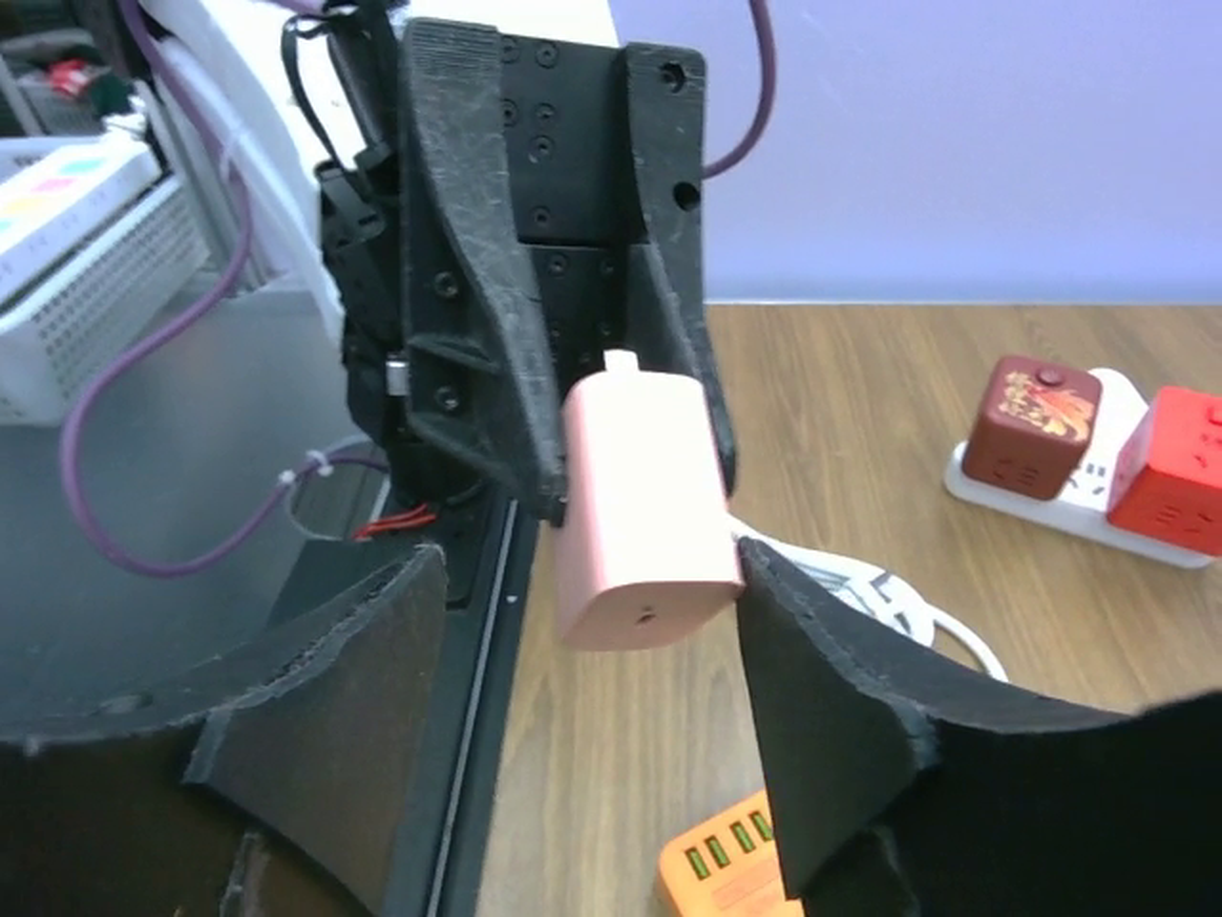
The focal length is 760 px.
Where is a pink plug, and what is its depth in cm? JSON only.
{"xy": [646, 554], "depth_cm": 12.5}
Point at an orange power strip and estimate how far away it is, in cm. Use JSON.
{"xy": [718, 870], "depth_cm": 29.7}
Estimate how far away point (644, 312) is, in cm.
18.1
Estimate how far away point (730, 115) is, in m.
0.612
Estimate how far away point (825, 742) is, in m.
0.082
